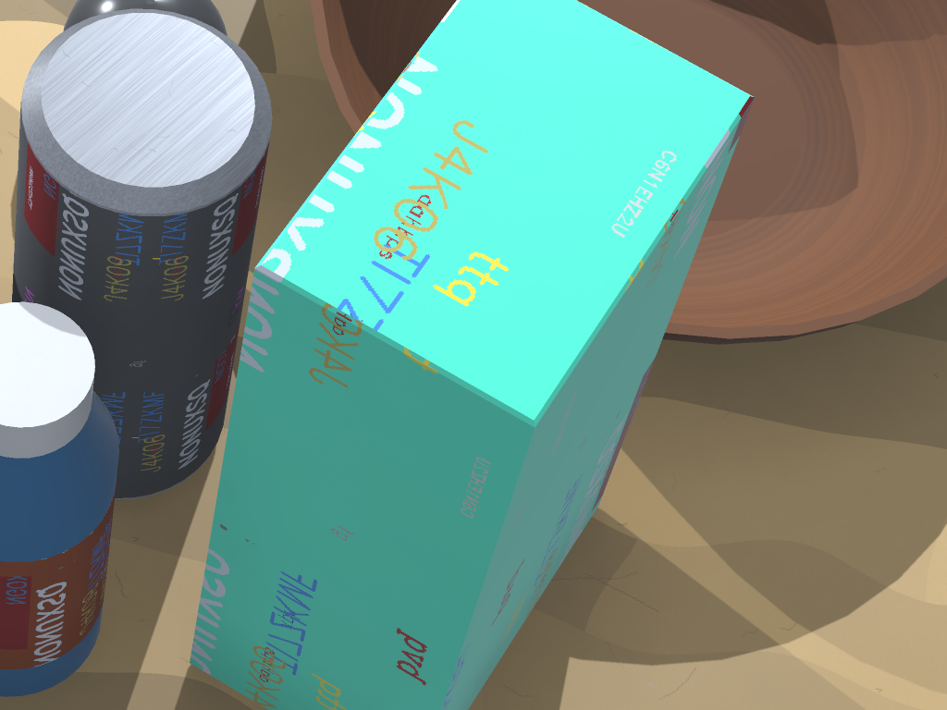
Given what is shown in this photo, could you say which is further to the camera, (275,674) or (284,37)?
(284,37)

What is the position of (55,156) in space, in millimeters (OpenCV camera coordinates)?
(-87, -41, 664)

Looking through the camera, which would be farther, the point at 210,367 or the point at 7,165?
the point at 7,165

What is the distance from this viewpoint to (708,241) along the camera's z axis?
32.81 inches

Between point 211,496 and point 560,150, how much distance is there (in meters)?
0.186

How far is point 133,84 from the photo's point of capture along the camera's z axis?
674 mm

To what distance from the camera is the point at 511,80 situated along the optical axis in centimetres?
63.6

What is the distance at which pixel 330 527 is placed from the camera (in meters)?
0.667

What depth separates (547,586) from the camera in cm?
77.9

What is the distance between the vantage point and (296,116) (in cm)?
84.0

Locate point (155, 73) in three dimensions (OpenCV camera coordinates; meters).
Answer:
(-0.067, -0.060, 0.676)

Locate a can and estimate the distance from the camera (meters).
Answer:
(144,221), 0.665 meters

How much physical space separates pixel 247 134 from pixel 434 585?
0.103 meters

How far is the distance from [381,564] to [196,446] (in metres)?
0.109

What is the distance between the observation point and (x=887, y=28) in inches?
34.05

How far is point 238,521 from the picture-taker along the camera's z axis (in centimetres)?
68.7

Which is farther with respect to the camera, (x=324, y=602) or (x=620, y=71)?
(x=324, y=602)

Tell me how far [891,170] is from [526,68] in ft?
0.754
